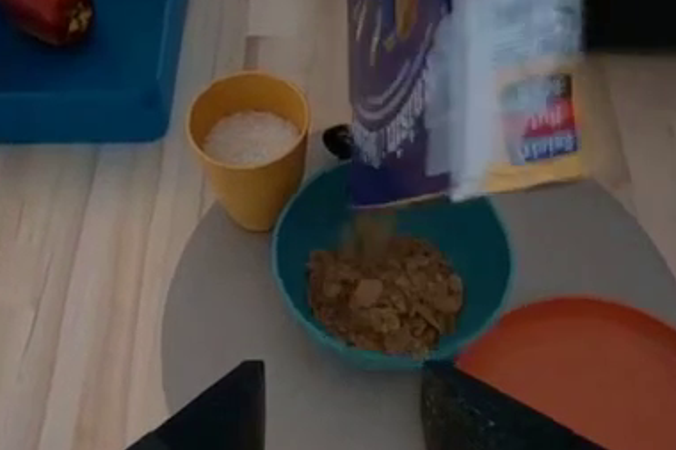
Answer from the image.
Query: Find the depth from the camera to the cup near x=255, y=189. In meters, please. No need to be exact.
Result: about 0.38 m
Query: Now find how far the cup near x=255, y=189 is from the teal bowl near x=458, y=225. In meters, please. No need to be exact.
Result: about 0.14 m
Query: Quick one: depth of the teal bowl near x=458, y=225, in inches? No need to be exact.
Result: about 16 in
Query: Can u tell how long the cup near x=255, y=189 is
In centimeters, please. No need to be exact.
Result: about 11 cm
